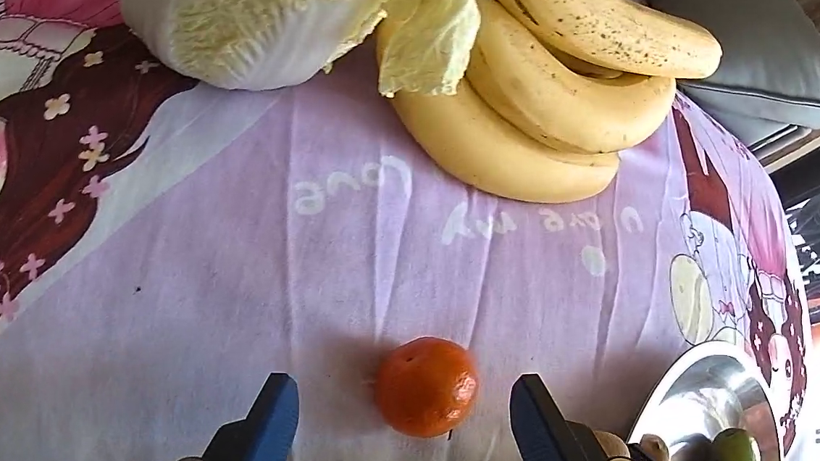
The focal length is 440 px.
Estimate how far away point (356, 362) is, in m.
0.160
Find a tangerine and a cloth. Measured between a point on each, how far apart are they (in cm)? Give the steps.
Tangerine: at (429, 380), depth ≈ 14.2 cm
Cloth: at (78, 250), depth ≈ 13.0 cm
Difference across the image ≈ 13.3 cm
Depth difference = 14.2 − 13.0 = 1.2 cm
Total distance = √(difference across the image² + depth difference²) = √(13.3² + 1.2²) = 13.4 cm
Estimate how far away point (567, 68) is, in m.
0.182
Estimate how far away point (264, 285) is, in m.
0.154
